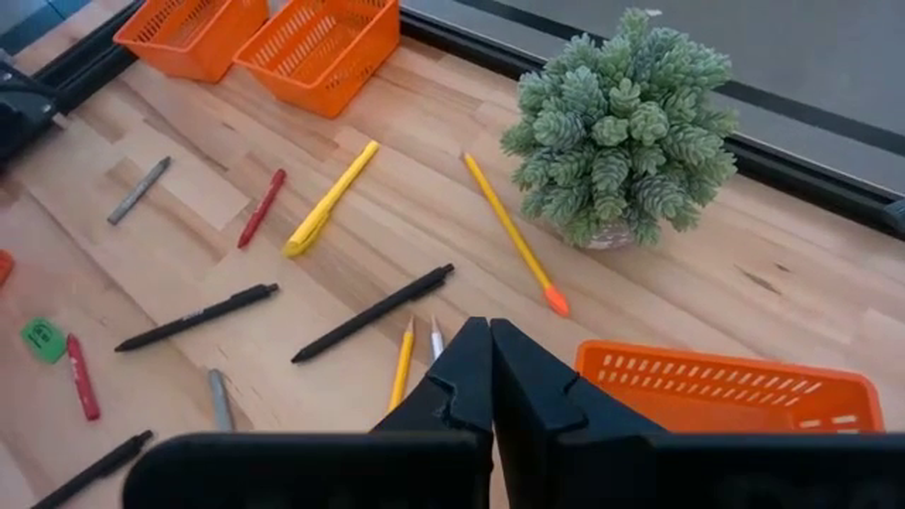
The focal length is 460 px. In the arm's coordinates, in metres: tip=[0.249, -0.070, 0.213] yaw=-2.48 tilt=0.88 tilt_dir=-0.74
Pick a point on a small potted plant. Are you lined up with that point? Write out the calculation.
Small potted plant: at (621, 120)
Spot straight below the gripper: (530, 446)
Gap right in the image ≈ 0.065 m
Gap up in the image ≈ 0.151 m
Image right, in the arm's axes = (cos(yaw), sin(yaw)) = (cos(-2.48), sin(-2.48)) = (-0.789, -0.614)
Image up, in the arm's axes = (-sin(yaw), cos(yaw)) = (0.614, -0.789)
Move = gap right × image right + gap up × image up = 0.065 × (-0.789, -0.614) + 0.151 × (0.614, -0.789) = (0.041, -0.159) m
Target = tip + move = (0.249, -0.070) + (0.041, -0.159) = (0.290, -0.229) m
Distance to move = √(0.041² + (-0.159)²) = 0.164 m
Lined up (within 0.02 m)? 0.164 ≥ 0.02, so no
